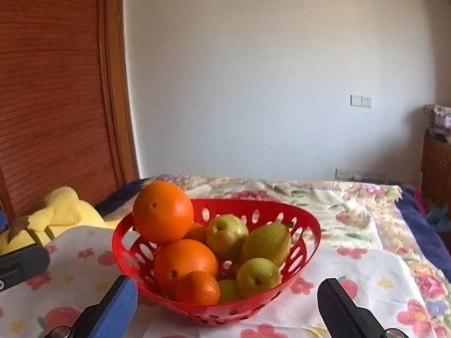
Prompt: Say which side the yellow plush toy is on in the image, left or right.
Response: Left.

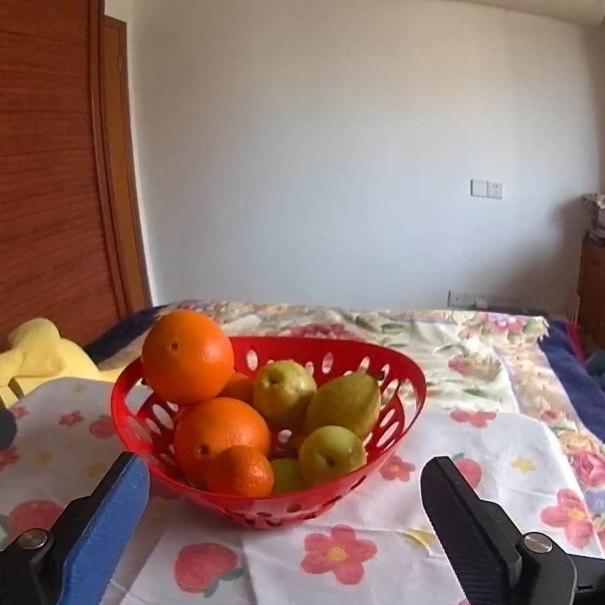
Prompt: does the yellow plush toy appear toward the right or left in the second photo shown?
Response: Left.

